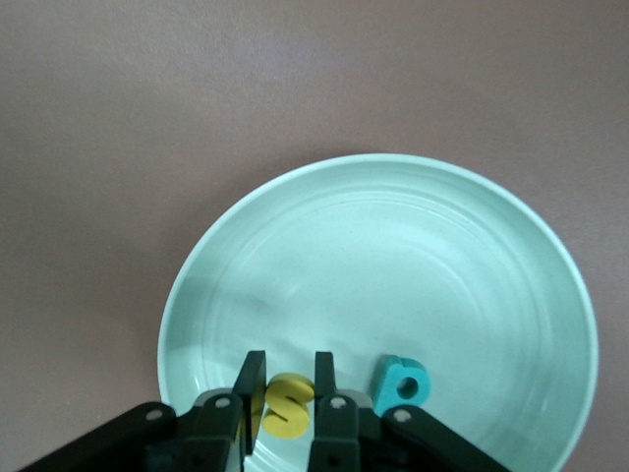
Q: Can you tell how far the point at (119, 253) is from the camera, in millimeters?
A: 194 mm
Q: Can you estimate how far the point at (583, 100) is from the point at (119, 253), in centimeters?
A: 23.8 cm
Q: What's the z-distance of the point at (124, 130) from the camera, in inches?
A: 7.3 in
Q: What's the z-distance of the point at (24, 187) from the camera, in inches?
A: 7.5 in
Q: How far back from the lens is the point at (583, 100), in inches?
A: 6.9 in
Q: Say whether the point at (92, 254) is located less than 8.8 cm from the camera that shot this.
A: no
